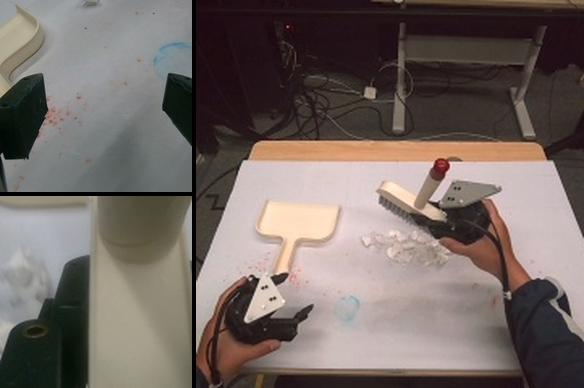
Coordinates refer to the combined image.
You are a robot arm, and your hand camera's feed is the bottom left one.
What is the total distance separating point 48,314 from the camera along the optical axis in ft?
0.282

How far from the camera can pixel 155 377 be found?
0.072m

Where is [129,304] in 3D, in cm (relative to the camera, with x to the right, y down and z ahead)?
(0.9, 0.3, 8.2)

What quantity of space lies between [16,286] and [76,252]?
0.065m

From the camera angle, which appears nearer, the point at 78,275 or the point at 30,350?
the point at 30,350

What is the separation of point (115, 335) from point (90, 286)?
0.016 m

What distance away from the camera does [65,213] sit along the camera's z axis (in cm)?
30.1

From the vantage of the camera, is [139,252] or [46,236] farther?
[46,236]

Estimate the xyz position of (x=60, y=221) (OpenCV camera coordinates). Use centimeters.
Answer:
(-3.3, -6.7, 29.3)

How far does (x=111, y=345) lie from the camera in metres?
0.077

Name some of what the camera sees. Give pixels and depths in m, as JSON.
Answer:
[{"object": "brush", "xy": [146, 317], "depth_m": 0.080}]

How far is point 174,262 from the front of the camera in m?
0.088

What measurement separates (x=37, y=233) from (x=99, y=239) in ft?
0.635

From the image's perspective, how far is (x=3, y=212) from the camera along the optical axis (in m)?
0.278

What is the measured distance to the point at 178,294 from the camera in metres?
0.083

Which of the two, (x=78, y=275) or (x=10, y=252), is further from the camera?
(x=10, y=252)

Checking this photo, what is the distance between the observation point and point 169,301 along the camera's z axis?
0.082m
